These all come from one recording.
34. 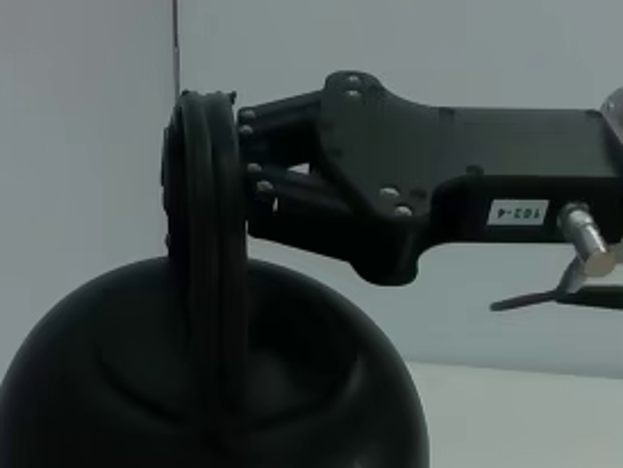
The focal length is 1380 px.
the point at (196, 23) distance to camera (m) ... 0.92
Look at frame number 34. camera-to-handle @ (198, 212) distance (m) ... 0.34
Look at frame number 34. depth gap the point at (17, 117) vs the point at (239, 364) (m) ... 0.42
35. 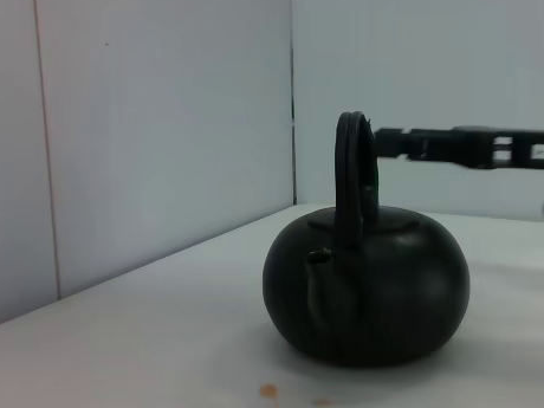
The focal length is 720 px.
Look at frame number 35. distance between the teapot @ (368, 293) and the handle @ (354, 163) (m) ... 0.07
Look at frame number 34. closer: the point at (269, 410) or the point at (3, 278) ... point at (269, 410)
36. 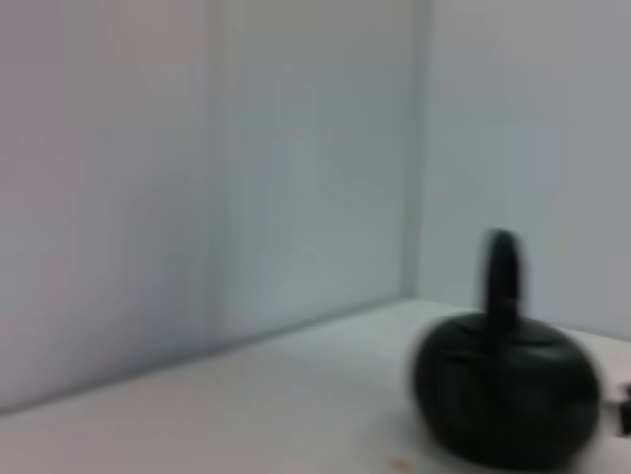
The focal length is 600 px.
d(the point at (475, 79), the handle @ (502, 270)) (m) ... 0.53
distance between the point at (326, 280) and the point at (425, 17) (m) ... 0.42
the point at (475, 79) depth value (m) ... 0.85
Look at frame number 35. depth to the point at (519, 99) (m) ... 0.81
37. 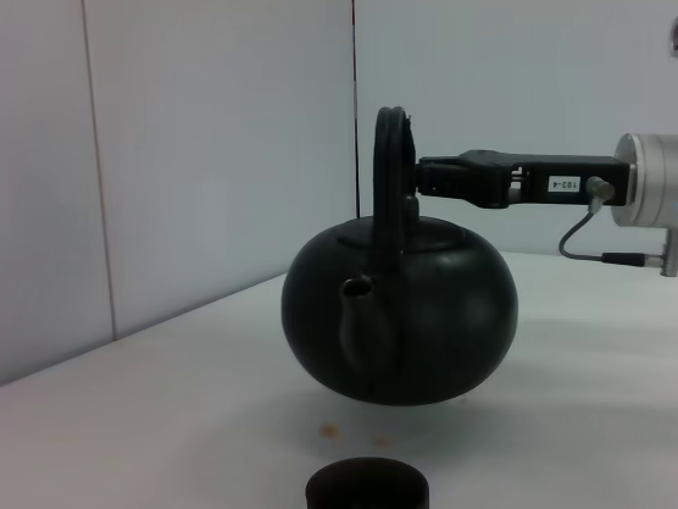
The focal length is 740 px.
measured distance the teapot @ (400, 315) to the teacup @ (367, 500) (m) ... 0.08
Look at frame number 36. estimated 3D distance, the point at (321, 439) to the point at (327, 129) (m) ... 0.40
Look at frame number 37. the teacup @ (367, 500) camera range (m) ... 0.33
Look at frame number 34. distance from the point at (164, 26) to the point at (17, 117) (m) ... 0.17
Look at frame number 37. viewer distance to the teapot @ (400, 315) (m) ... 0.34
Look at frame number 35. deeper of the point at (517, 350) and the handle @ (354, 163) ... point at (517, 350)
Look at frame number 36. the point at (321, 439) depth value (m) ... 0.44
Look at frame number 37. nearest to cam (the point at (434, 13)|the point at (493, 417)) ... point at (493, 417)
